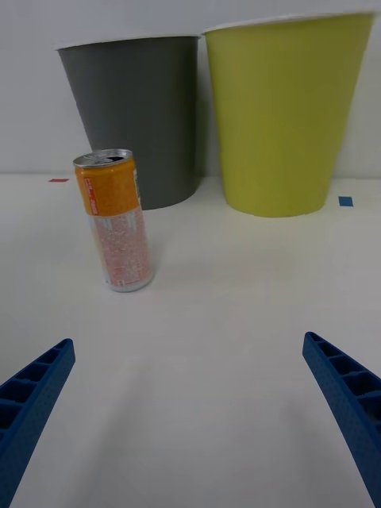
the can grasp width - 1.8 in
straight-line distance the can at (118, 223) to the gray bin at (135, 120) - 8.3 in
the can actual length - 5.4 in
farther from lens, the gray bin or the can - The gray bin
